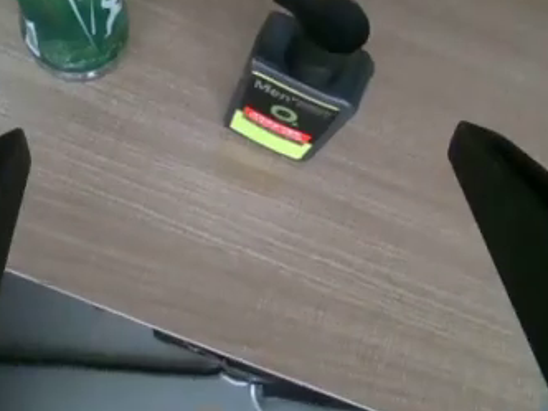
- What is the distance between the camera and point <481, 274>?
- about 405mm
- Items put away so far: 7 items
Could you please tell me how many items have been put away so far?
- 7 items
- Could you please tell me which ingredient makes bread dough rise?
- Yeast
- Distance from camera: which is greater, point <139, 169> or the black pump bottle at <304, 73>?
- point <139, 169>
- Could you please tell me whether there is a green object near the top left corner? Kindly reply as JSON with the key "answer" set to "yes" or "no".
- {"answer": "yes"}
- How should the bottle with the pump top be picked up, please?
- Grip its body, avoiding the pump.
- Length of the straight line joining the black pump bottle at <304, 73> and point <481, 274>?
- about 204mm
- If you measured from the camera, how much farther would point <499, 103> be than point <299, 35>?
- about 150mm
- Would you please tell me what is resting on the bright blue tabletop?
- The tabletop is actually brown, not blue.
